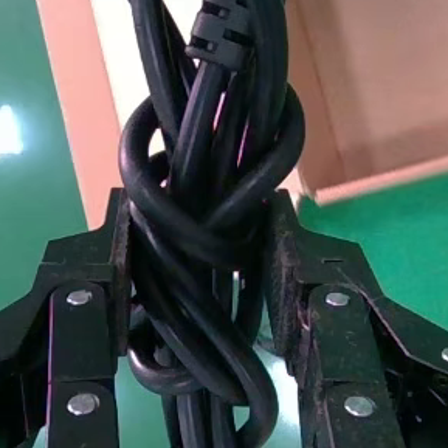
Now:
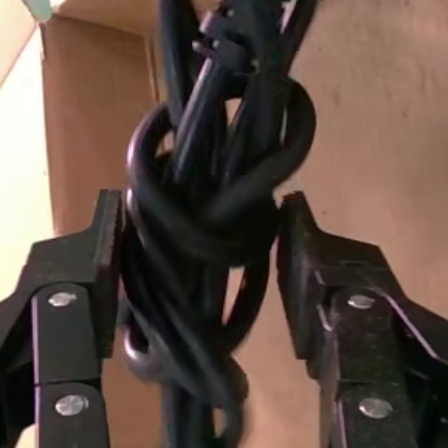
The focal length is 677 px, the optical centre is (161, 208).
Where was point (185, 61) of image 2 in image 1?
moved
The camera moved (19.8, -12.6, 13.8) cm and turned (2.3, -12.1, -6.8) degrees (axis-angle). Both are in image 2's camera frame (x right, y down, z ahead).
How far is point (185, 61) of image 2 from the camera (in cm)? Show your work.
Same point in image 1: it moved, so can't triangulate
Depth ≈ 14.2 cm
